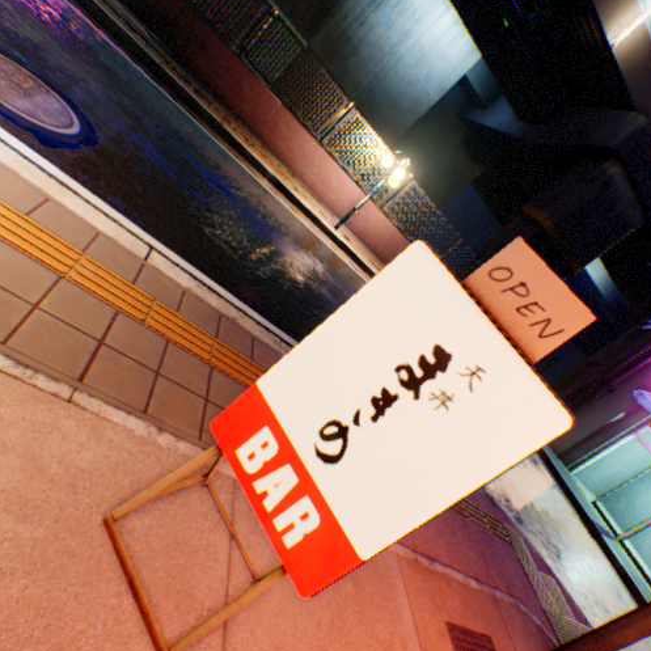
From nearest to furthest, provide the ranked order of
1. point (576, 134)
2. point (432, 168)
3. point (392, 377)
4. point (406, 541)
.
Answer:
point (392, 377)
point (406, 541)
point (576, 134)
point (432, 168)

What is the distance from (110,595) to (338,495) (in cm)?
93

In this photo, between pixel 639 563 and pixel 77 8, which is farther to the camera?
pixel 639 563

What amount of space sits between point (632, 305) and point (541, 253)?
13.8m

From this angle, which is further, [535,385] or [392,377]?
[392,377]

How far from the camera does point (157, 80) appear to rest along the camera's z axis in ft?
26.0

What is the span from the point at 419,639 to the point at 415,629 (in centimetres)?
6

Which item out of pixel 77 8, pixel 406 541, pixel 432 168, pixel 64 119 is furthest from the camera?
pixel 432 168

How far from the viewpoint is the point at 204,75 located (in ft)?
32.0

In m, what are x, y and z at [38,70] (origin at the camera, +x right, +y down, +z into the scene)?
(-2.98, -2.67, 4.59)

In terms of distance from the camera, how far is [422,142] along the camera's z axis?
23.8m

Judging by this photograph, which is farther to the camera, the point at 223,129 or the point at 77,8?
the point at 223,129

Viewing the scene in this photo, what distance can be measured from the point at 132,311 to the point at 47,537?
58.1 inches

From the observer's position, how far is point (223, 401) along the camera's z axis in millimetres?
2850

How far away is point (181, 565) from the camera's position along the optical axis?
1.90m

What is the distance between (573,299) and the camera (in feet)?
4.29

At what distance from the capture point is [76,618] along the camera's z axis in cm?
151

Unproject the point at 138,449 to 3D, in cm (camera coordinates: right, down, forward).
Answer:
(-91, 61, 213)

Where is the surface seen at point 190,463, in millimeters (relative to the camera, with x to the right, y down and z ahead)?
(-573, 590, 1854)

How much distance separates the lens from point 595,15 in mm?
11784

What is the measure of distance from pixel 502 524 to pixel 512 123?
18.8 meters

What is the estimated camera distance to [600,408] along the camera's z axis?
1387cm

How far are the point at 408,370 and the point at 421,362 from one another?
0.18 ft
